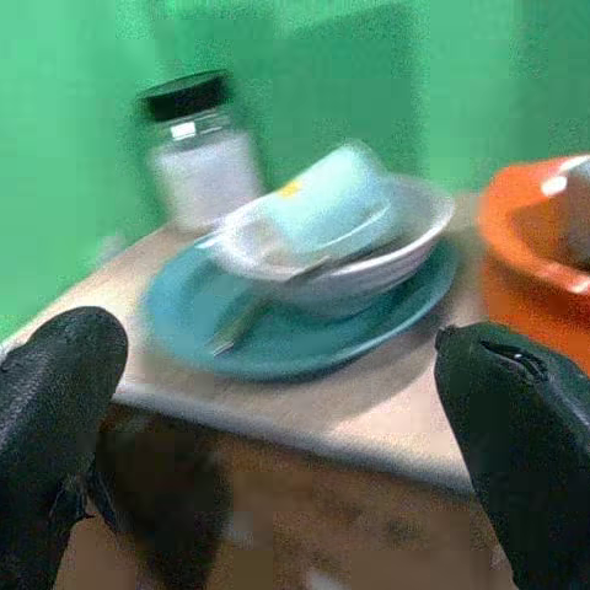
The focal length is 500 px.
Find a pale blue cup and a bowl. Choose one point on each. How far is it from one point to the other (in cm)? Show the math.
Pale blue cup: at (333, 212), depth ≈ 31.2 cm
Bowl: at (246, 248), depth ≈ 34.3 cm
Gap across the image ≈ 5.7 cm
Depth gap = 34.3 - 31.2 = 3.1 cm
Distance = √(gap across the image² + depth gap²) = √(5.7² + 3.1²) = 6.5 cm
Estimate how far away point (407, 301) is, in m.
0.32
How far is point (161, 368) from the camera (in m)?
0.36
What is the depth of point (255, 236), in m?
0.34
